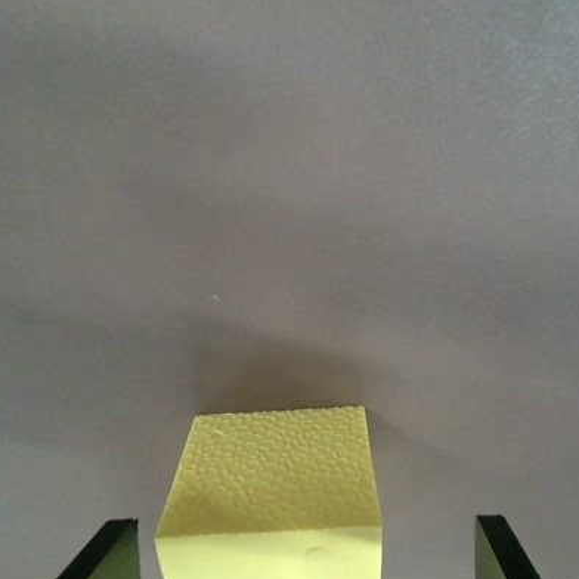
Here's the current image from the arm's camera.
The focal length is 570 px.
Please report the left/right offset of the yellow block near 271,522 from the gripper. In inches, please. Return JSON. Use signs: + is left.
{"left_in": 0.3}
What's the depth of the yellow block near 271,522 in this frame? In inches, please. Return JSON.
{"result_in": 5.8}
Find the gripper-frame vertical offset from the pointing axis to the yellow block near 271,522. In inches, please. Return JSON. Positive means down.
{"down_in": -0.3}
